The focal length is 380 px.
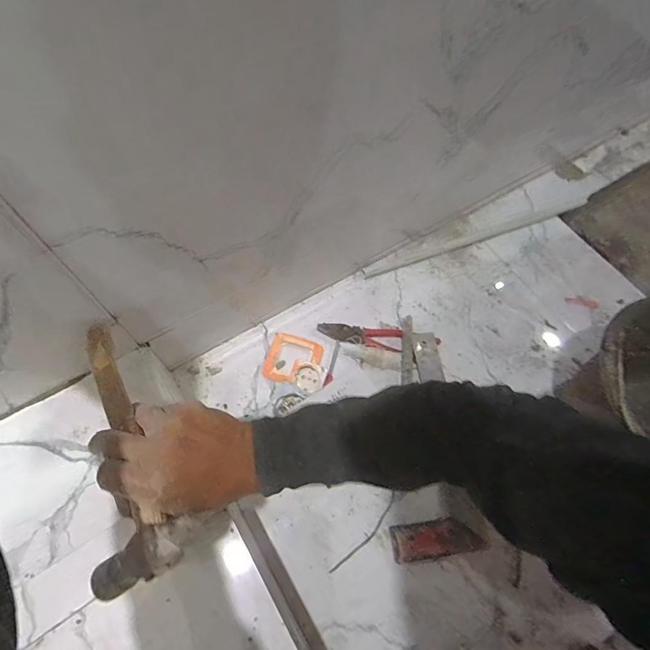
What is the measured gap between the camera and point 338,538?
49.1cm

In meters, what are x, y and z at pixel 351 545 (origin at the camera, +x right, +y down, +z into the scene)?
(0.034, 0.285, 0.488)

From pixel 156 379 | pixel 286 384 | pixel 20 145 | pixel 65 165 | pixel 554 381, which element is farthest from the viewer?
pixel 554 381

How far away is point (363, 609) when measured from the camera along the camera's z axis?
0.46 metres

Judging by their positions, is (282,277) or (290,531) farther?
(282,277)

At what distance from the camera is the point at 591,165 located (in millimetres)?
829

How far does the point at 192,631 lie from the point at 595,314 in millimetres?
733

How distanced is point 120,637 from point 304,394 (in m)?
0.32

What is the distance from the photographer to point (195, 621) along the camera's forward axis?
1.162 ft

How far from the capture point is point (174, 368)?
0.57 metres

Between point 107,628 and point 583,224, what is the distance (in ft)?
4.24

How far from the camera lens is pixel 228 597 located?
36.4 cm

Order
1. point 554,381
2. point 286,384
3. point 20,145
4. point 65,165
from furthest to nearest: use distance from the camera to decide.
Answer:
1. point 554,381
2. point 286,384
3. point 65,165
4. point 20,145

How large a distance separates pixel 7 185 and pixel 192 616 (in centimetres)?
39.4

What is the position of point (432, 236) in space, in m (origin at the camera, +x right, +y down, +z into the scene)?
(0.195, -0.160, 0.706)

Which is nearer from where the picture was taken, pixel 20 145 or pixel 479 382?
pixel 20 145

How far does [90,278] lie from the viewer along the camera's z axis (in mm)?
345

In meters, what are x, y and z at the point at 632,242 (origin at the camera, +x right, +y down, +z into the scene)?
(0.739, -0.196, 0.949)

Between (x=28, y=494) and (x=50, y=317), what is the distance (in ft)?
0.62

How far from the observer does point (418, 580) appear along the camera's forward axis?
477 millimetres

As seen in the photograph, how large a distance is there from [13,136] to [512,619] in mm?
673

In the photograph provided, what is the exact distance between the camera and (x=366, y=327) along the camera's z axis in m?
0.62

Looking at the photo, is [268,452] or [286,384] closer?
[268,452]
